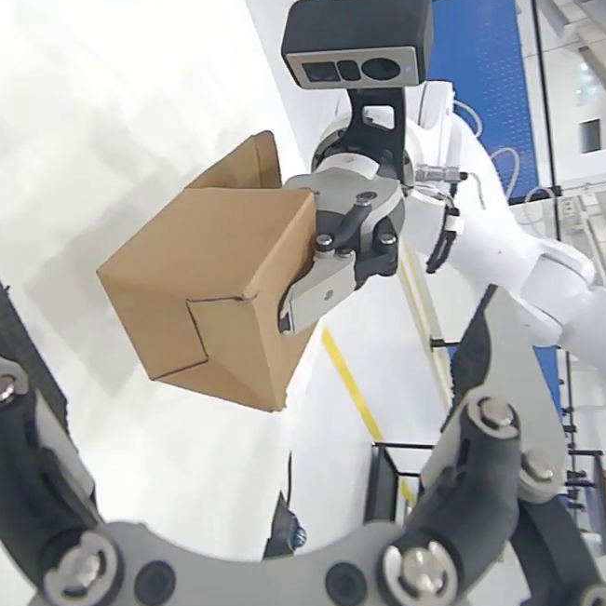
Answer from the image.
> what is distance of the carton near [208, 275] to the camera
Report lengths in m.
0.186 m
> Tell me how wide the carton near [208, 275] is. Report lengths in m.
0.111 m
